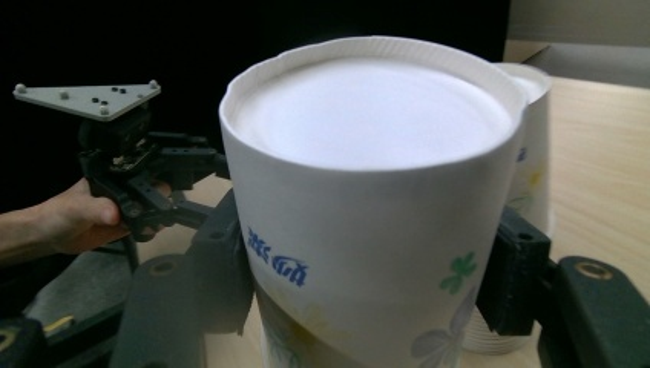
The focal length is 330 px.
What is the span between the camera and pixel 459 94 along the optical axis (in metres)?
0.069

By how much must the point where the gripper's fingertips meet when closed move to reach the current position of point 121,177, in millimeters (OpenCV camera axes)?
(-174, -12, 159)

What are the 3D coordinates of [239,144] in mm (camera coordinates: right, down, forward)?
(-14, -6, 55)

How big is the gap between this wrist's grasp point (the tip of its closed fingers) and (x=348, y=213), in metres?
0.062

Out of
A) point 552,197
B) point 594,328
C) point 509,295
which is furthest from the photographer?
point 552,197

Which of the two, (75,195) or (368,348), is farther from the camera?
(75,195)

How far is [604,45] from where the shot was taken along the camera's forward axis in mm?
1342

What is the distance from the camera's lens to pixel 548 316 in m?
0.071

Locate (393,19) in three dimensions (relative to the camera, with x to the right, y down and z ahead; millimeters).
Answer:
(224, -536, 1082)

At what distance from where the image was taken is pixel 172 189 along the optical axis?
31.4cm

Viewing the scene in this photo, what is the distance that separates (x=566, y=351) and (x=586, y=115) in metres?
0.430

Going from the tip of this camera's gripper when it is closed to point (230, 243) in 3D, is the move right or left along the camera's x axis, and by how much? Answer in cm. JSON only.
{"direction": "left", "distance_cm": 2.9}

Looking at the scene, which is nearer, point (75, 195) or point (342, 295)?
point (342, 295)

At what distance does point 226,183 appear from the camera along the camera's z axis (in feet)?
1.695

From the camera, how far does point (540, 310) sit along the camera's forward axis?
73 mm

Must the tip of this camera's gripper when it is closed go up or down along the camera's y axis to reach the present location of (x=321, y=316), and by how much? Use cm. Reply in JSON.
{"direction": "down", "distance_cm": 2.0}

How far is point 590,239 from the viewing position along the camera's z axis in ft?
0.878

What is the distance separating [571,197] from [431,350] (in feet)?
1.024

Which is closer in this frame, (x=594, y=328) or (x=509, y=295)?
(x=594, y=328)

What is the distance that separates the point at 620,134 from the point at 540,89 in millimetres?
307

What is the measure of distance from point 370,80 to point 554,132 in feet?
1.318

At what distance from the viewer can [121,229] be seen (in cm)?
29.1

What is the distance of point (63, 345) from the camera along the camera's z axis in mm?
61

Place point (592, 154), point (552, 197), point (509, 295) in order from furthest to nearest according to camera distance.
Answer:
point (592, 154)
point (552, 197)
point (509, 295)

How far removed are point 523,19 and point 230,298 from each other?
1.881m

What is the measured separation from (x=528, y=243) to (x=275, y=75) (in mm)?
67

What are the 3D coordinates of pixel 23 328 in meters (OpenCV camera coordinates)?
(-0.051, 0.025, 0.056)
